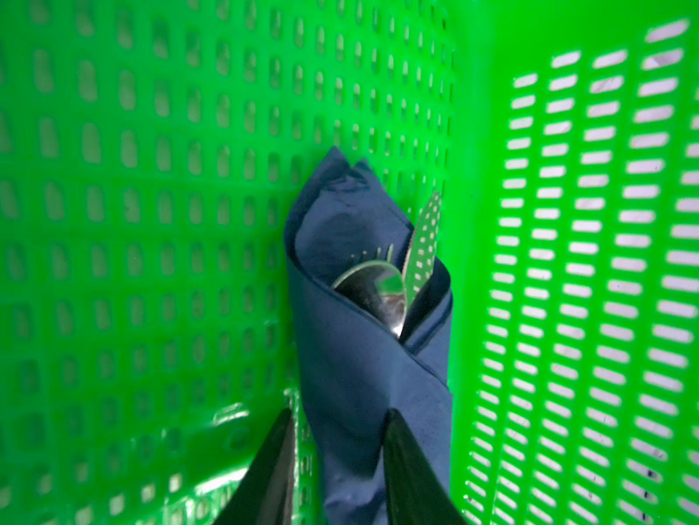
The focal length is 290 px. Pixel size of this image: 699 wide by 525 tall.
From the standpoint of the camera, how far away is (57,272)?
0.065 meters

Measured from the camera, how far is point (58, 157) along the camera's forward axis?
0.062 metres

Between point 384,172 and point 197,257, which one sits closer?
point 197,257

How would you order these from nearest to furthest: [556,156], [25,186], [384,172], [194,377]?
[25,186] → [194,377] → [384,172] → [556,156]

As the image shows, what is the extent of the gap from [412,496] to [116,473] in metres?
0.077

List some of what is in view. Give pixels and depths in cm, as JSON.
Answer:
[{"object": "paper napkin", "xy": [361, 363], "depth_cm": 8.2}, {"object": "spoon", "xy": [377, 291], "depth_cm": 9.2}, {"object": "knife", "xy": [423, 241], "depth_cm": 11.1}]

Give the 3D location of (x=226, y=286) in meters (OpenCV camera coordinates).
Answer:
(-0.034, 0.006, 0.082)

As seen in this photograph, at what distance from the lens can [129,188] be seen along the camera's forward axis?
0.230ft

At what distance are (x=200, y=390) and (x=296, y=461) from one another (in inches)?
1.70

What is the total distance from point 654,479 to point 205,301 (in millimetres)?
162

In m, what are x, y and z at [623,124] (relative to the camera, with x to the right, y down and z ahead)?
(0.100, -0.047, 0.109)

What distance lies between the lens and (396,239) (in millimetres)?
102

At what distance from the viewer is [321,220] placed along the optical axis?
0.088 meters

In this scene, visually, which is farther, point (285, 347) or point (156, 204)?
point (285, 347)

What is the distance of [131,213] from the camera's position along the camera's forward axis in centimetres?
7.1

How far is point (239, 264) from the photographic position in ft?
0.270

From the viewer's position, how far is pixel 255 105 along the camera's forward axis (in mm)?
81

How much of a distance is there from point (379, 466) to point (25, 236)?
104mm
